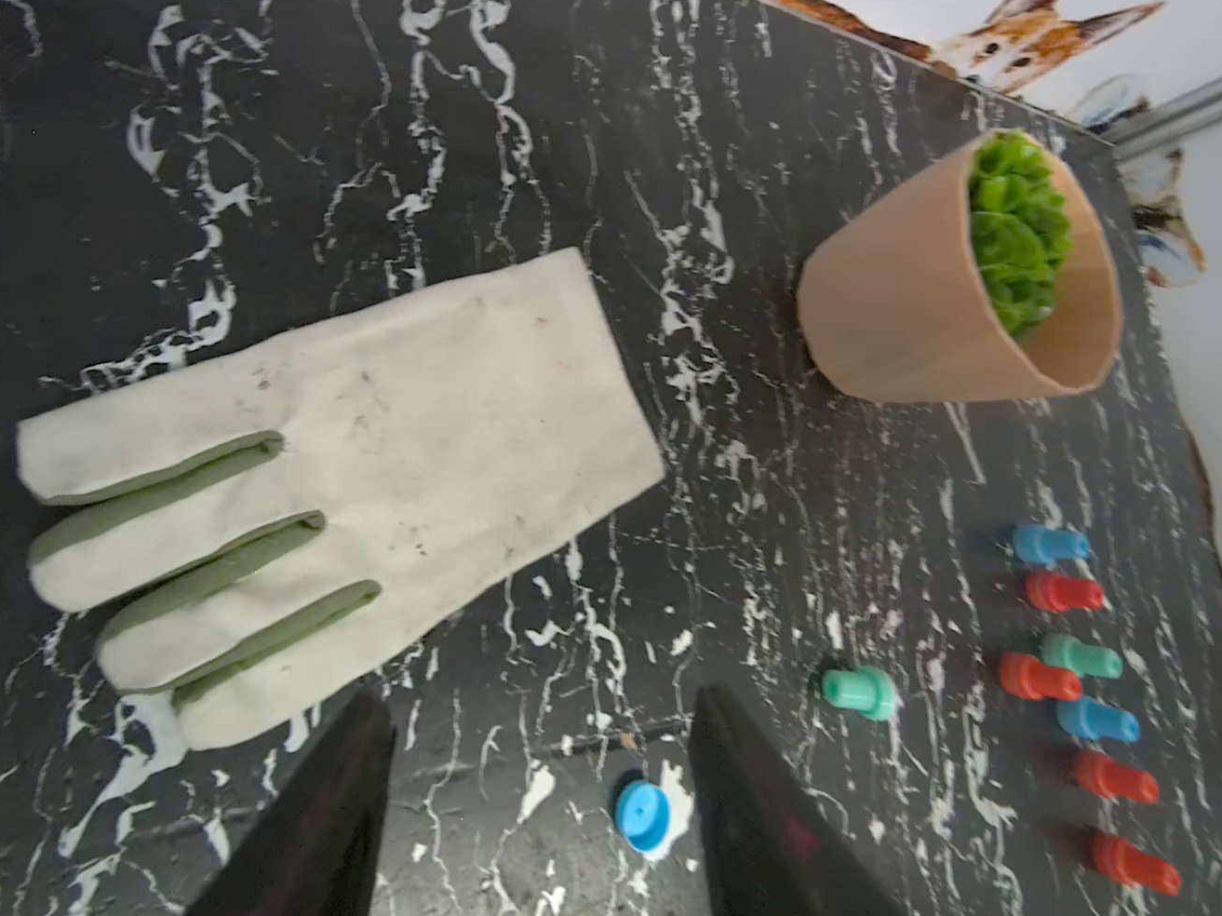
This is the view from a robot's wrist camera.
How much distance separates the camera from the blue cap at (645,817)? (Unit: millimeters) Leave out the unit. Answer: 299
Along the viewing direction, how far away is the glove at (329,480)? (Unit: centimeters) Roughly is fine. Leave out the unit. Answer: 26
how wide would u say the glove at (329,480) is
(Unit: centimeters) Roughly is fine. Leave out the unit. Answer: 14
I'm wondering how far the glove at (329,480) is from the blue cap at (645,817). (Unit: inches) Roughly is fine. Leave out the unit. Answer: 8
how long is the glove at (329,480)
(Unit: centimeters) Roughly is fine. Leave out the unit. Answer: 26
